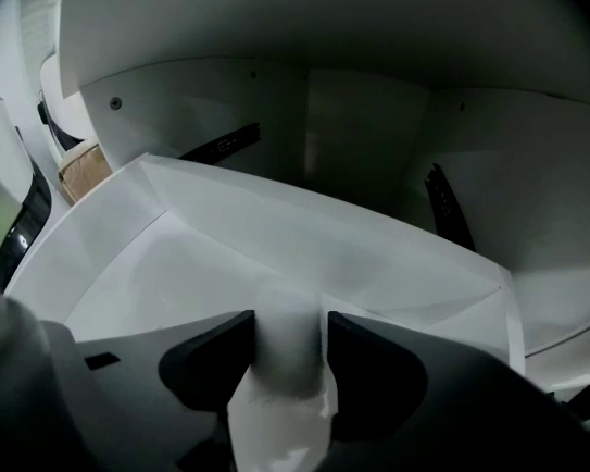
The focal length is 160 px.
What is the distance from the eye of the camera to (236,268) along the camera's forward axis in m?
0.130

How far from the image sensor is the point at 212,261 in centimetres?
14.3

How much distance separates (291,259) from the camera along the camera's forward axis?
0.352 ft

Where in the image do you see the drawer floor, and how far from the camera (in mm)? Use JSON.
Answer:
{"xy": [204, 248], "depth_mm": 148}

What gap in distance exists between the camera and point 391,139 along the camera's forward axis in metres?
0.417

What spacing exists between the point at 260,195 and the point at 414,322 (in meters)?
0.145

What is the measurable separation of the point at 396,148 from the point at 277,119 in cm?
36.0

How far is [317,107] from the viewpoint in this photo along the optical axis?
46.3cm

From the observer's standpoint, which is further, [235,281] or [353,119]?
[353,119]

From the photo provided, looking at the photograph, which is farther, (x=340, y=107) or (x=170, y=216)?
(x=340, y=107)

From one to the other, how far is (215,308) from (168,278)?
6.3cm

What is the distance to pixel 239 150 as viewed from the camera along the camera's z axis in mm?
314

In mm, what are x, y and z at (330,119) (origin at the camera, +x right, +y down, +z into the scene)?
(119, -385, 471)

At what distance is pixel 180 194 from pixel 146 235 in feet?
0.338

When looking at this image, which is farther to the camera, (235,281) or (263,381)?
(235,281)

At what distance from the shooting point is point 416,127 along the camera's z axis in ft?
1.162

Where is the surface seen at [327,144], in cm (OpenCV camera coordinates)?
(11.7, -32.7, 53.8)

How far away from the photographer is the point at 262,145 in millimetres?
375
